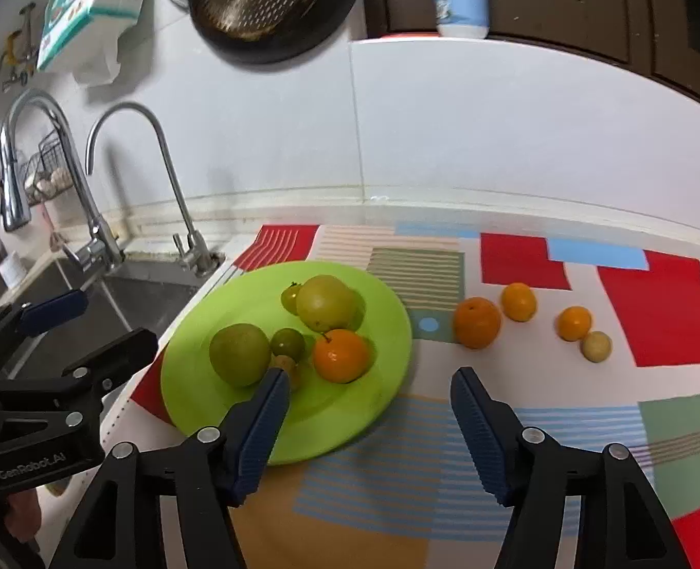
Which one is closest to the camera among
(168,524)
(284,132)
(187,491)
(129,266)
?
(187,491)

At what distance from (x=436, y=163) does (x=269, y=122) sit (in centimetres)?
22.0

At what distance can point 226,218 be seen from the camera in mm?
466

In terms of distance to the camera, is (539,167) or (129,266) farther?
(129,266)

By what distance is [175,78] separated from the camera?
0.345 m

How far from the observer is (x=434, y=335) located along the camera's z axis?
26.3cm

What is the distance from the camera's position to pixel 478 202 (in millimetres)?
362

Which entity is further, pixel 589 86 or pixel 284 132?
pixel 284 132

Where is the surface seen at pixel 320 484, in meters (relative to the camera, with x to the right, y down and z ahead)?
(-0.021, 0.128, 0.174)

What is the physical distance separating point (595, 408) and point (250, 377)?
267 millimetres

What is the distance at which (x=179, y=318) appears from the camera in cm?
32.6

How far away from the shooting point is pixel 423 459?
17.9cm

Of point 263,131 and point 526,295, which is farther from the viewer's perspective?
point 263,131

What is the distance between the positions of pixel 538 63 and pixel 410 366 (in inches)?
13.39

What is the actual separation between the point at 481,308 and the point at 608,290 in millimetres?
188

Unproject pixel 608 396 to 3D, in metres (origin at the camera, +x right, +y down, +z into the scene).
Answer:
(0.205, 0.090, 0.180)

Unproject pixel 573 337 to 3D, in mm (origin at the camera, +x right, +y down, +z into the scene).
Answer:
(193, 46, 223)

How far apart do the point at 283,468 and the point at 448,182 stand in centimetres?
34.6

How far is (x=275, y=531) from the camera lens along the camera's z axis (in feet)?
0.486

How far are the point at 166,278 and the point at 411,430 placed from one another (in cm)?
42.0

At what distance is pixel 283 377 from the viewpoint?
0.111 m

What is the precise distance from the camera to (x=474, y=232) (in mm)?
362

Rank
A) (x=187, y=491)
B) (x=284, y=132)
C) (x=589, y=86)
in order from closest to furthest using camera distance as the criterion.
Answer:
(x=187, y=491) → (x=589, y=86) → (x=284, y=132)
